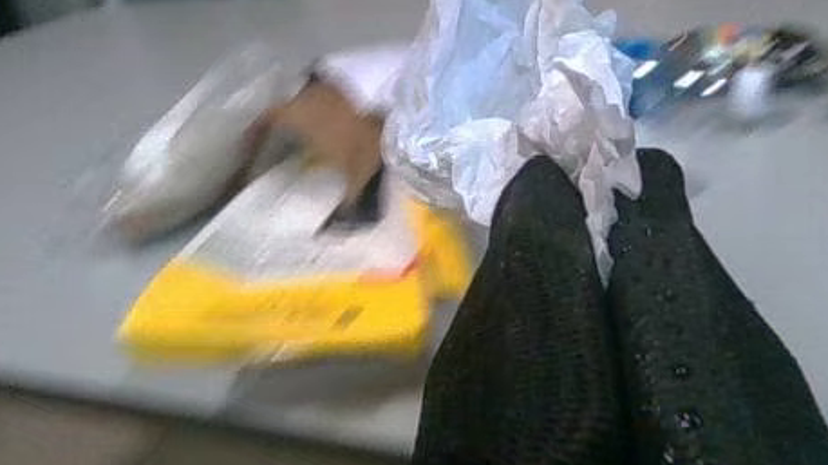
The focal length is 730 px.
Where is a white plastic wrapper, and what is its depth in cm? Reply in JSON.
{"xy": [183, 165], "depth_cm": 36.9}
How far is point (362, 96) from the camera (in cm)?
34.1
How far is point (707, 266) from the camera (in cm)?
7.0
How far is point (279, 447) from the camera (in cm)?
25.4
